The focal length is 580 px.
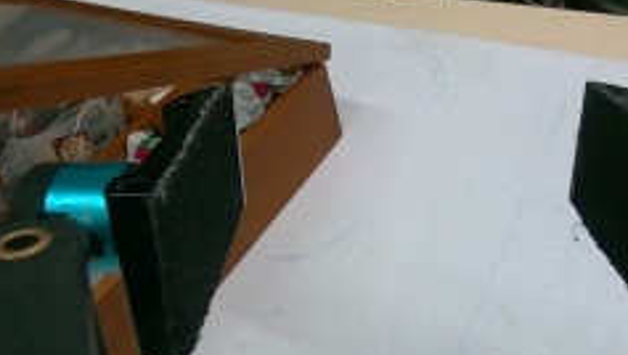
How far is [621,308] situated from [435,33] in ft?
0.758

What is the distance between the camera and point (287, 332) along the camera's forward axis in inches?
9.94

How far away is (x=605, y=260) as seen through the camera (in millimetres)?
237

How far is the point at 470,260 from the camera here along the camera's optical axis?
0.255m

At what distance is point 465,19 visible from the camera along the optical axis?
0.426 m

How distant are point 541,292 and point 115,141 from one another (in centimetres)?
21.0

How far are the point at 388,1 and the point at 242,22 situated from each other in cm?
12.2

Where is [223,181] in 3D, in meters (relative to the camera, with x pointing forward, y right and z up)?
(0.102, -0.015, -0.001)

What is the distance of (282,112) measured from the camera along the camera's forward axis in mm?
283

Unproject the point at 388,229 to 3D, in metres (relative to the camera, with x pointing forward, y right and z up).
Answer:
(0.279, 0.036, -0.025)

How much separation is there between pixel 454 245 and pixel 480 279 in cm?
2.2

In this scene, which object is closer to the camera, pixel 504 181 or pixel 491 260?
pixel 491 260

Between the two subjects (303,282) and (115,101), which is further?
(115,101)

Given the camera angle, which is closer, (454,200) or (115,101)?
(454,200)

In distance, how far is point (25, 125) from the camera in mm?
325

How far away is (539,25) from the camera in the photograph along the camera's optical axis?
0.400 metres

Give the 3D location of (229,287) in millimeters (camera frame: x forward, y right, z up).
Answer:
(277, -39, -51)

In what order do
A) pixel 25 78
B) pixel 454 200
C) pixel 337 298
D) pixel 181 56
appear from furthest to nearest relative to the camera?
pixel 454 200, pixel 337 298, pixel 181 56, pixel 25 78

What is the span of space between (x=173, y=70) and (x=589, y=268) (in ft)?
0.623

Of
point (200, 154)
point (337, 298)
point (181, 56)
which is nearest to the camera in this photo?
point (200, 154)

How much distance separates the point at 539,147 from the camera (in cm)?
29.4

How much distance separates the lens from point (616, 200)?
9.2cm

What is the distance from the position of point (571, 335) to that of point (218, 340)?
14.7cm
